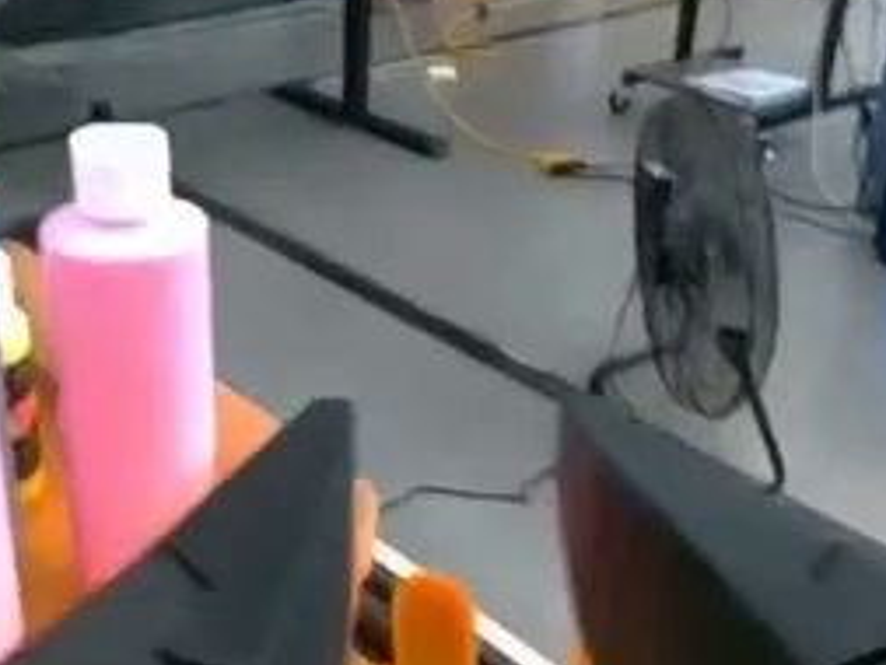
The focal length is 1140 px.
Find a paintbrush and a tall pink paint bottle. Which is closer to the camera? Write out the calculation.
Paintbrush: pixel (432, 631), depth ≈ 15.4 cm
Tall pink paint bottle: pixel (120, 236), depth ≈ 32.9 cm
Depths: 15.4 < 32.9
Closer: paintbrush
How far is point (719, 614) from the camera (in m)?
0.069
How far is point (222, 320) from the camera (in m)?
2.289
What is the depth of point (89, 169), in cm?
32.8
